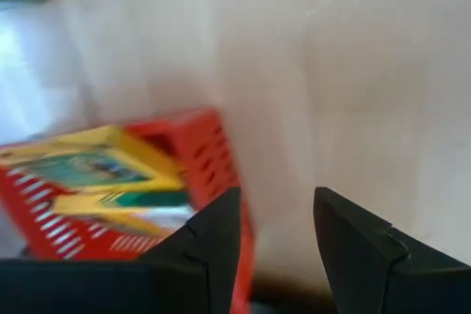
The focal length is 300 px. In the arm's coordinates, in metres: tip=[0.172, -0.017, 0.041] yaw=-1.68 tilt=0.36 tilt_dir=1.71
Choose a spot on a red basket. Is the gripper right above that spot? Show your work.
Red basket: pixel (213, 150)
Where the gripper would land: (306, 142)
Error right in the picture ≈ -0.044 m
Error up in the picture ≈ -0.004 m
Picture right, in the arm's axes = (cos(yaw), sin(yaw)) = (cos(-1.68), sin(-1.68)) = (-0.109, -0.994)
Picture up, in the arm's axes = (-sin(yaw), cos(yaw)) = (0.994, -0.109)
Move = error right × picture right + error up × picture up = -0.044 × (-0.109, -0.994) + (-0.004) × (0.994, -0.109) = (0.001, 0.044) m
New position = tip + move = (0.172, -0.017) + (0.001, 0.044) = (0.173, 0.027) m
Length of the move = √(0.001² + 0.044²) = 0.044 m
Lined up (within 0.02 m)? 0.044 ≥ 0.02, so no
